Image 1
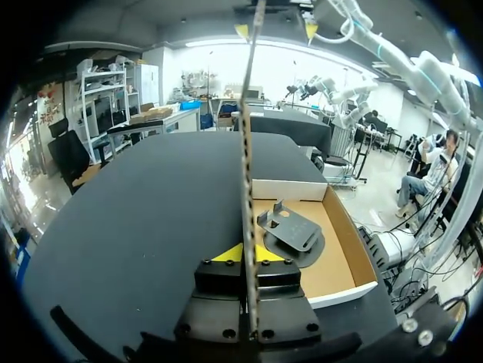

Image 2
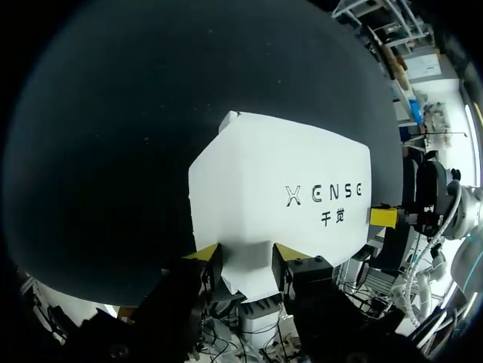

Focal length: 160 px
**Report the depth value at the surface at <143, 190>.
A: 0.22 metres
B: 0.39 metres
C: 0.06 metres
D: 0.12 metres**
D: 0.12 metres

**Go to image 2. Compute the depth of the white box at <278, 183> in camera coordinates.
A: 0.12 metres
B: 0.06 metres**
A: 0.12 metres

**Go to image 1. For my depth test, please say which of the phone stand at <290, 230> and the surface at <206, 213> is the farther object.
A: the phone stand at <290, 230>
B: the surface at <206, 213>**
B: the surface at <206, 213>

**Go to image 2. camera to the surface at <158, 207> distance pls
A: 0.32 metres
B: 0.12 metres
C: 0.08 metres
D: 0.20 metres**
B: 0.12 metres

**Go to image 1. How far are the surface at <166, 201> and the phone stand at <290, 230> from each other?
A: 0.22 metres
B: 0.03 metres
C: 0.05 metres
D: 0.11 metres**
A: 0.22 metres

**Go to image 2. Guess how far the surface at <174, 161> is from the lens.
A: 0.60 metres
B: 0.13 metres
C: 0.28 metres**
B: 0.13 metres

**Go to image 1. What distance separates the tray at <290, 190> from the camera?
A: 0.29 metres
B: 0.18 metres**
A: 0.29 metres

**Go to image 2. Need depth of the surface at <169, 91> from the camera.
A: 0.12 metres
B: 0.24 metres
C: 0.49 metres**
A: 0.12 metres

